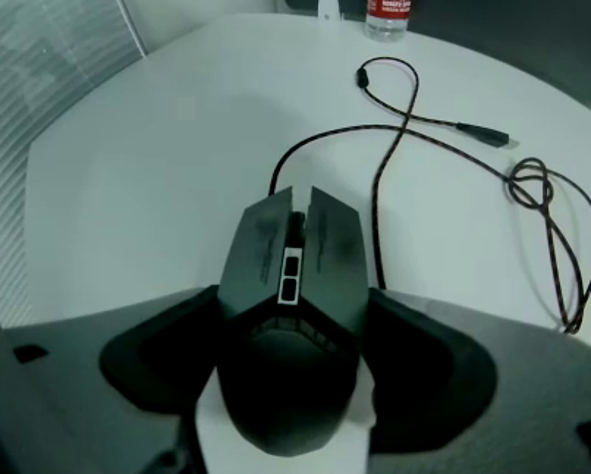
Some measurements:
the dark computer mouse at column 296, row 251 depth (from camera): 11 cm.
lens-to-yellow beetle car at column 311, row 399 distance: No yellow beetle car in this image.
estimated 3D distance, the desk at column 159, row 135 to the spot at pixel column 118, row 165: 5 cm.
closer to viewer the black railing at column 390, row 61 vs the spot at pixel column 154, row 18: Not found.
